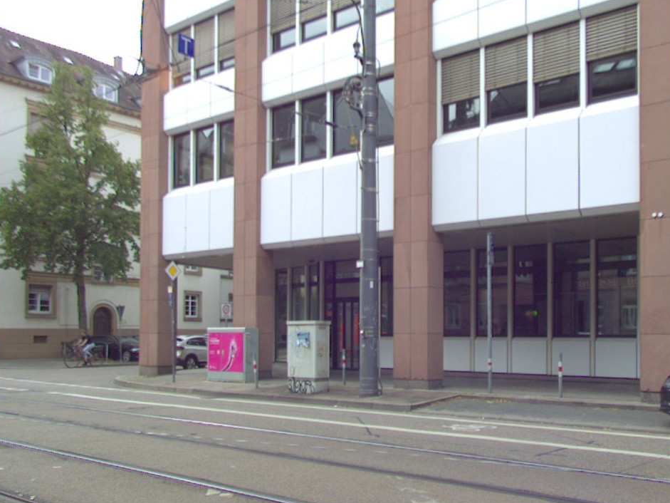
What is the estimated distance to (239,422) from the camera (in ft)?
39.0

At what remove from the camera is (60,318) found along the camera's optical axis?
41927mm

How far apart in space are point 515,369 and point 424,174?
20.1 ft

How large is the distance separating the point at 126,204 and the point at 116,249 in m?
2.58

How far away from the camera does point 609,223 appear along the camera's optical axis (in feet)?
51.3

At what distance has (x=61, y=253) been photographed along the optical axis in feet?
113

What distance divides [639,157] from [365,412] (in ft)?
24.1

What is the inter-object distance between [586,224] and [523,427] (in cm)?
607

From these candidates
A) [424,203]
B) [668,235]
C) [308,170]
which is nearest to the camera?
[668,235]

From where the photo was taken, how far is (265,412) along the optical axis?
14.0 m

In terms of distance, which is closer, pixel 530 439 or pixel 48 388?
pixel 530 439

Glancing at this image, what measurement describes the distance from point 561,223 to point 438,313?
3.50 metres

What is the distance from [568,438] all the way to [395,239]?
8168 millimetres

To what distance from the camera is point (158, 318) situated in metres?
23.8

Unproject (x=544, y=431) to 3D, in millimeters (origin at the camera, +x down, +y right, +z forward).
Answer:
(2737, 3287, 10794)

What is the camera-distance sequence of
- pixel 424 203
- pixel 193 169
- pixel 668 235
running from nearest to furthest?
pixel 668 235 → pixel 424 203 → pixel 193 169

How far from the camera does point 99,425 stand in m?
11.7

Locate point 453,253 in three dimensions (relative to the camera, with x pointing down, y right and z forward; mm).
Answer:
(75, 3526, 20941)

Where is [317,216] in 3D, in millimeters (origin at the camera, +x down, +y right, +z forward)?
(-900, -458, 19448)

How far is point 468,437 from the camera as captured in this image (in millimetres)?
10050

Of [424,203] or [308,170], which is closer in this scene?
[424,203]

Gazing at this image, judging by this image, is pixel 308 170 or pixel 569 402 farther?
pixel 308 170

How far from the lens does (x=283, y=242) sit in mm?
20245
